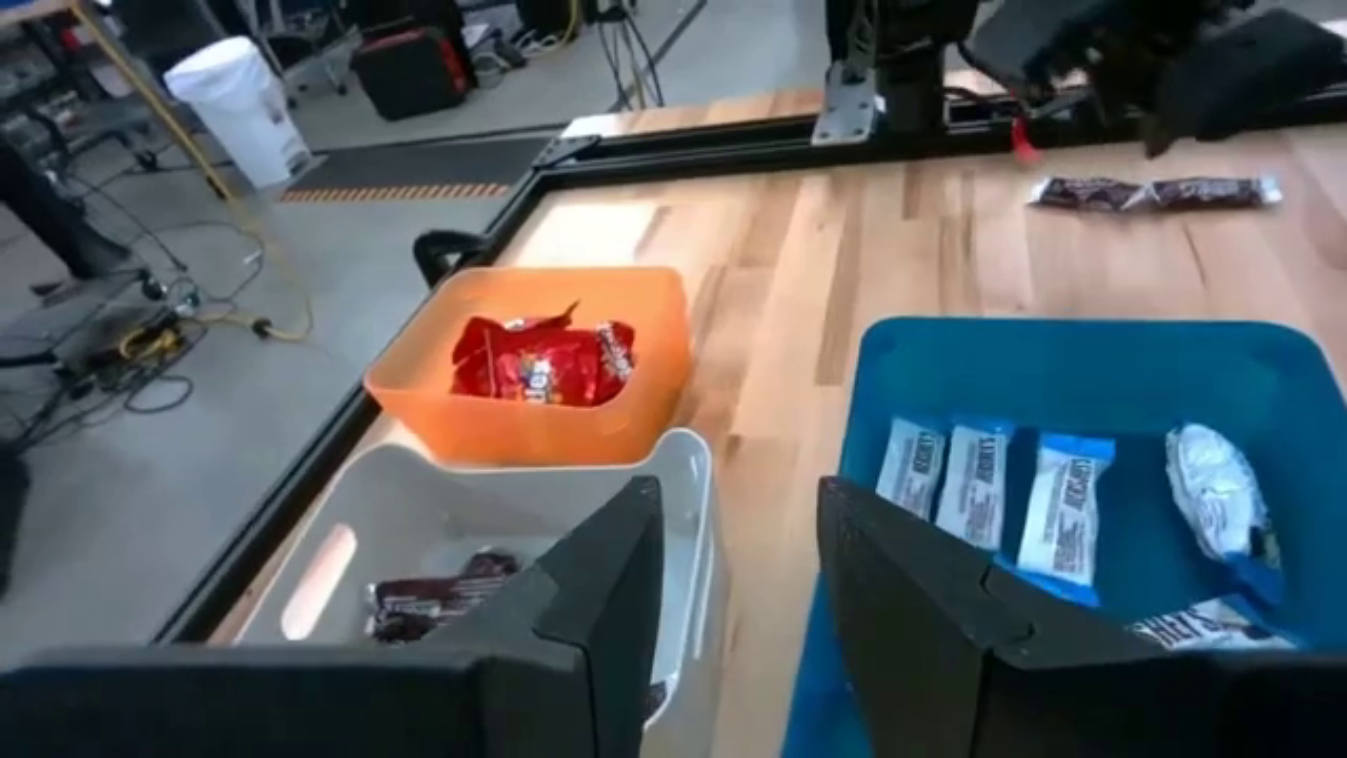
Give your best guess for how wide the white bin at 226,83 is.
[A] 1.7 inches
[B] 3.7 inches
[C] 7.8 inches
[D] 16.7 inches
[D]
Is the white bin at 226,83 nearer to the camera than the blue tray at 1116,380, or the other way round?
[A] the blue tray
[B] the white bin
[A]
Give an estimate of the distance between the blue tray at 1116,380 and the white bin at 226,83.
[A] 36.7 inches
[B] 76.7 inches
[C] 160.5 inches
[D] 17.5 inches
[C]
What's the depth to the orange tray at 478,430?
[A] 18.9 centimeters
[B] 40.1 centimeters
[B]
